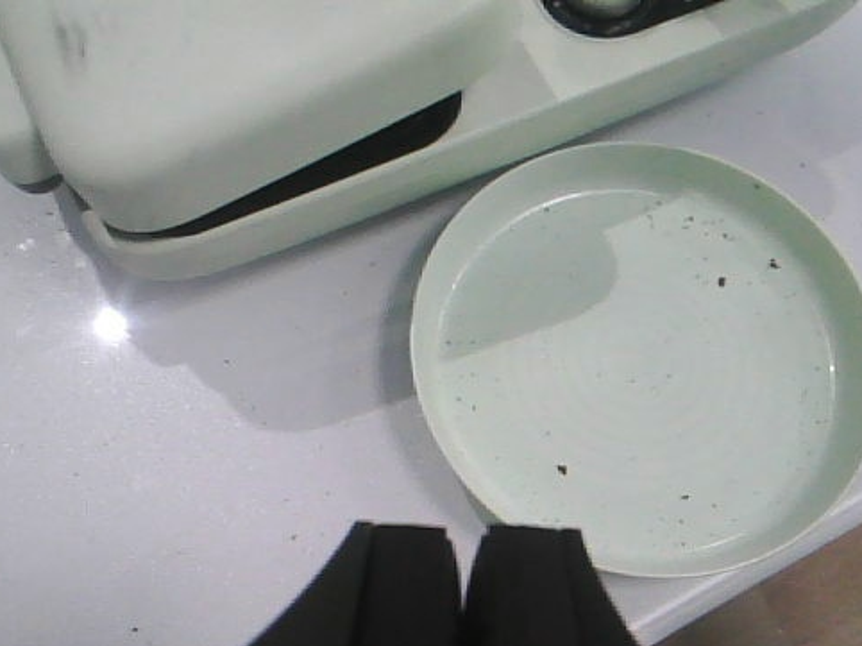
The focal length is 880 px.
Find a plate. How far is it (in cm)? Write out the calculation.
Position in the image: (648, 357)
Endpoints: (432, 253), (860, 460)
Apparent size = √((860 - 432)² + (460 - 253)²) = 475 px
True size ≈ 18.6 cm
Depth = focal length · true size / apparent size = 880 · 18.6 / 475 = 34.5 cm
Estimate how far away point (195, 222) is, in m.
0.306
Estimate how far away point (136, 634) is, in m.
0.321
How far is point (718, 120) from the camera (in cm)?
41.5
